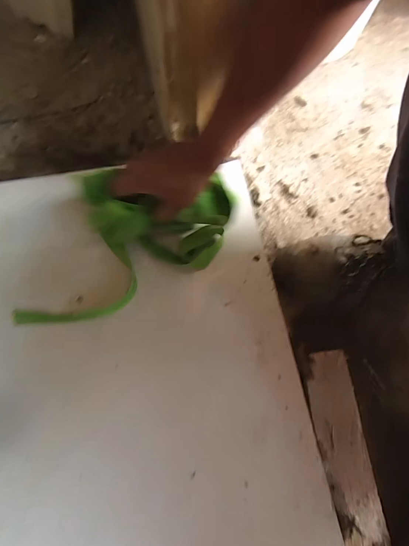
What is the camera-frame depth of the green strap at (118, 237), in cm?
38.4
